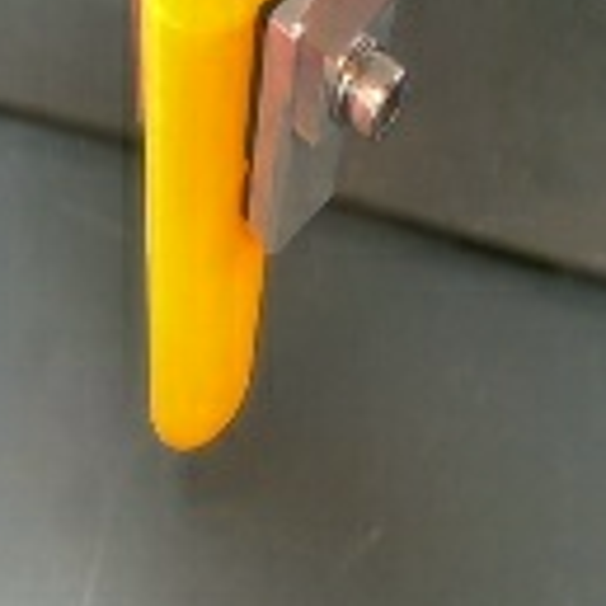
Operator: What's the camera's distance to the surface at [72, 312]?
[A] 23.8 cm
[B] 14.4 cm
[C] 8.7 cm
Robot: [A]
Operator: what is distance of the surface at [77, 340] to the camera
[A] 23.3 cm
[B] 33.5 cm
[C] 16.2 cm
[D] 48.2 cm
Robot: [A]
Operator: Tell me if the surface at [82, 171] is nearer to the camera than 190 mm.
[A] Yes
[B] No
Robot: [B]
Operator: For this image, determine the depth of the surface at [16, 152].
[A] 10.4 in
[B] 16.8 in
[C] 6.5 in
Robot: [A]
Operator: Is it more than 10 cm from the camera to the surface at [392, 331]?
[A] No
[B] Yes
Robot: [B]
